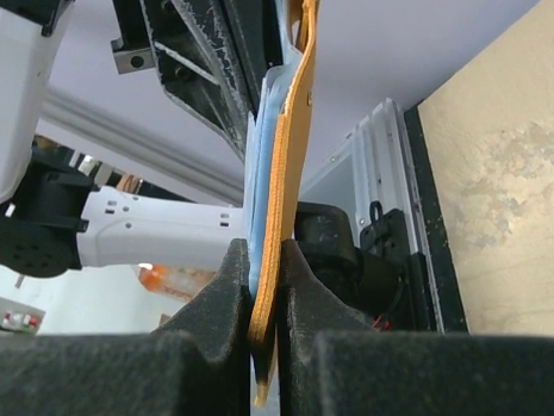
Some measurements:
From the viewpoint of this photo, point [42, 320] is 250.5 centimetres away.
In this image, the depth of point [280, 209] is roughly 10.9 centimetres.
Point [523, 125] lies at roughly 46.6 centimetres from the camera.
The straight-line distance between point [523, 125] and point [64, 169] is 44.6 centimetres.
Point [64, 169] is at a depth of 42.4 centimetres.
